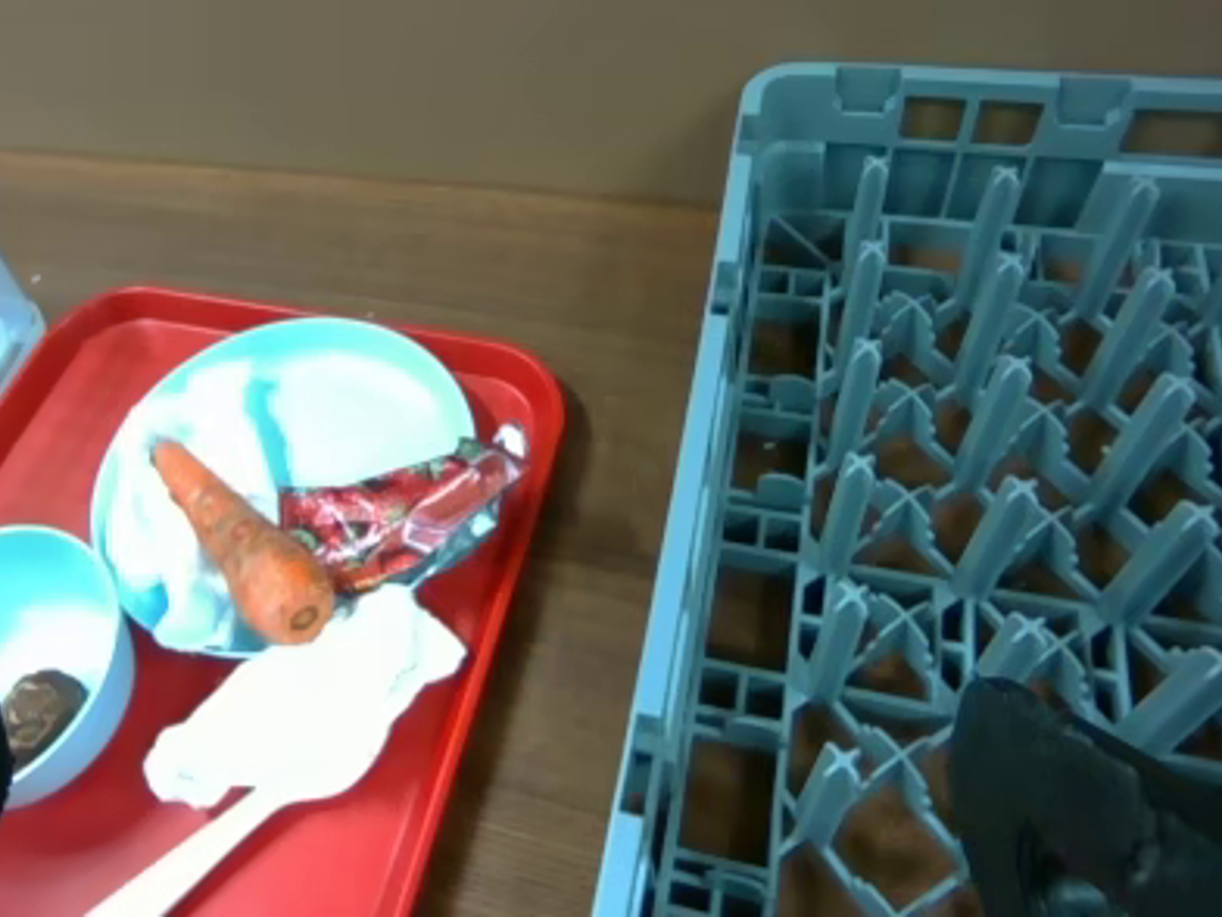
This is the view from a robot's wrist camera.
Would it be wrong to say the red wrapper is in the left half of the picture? No
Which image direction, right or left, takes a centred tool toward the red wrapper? Left
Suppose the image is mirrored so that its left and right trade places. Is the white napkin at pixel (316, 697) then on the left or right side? Right
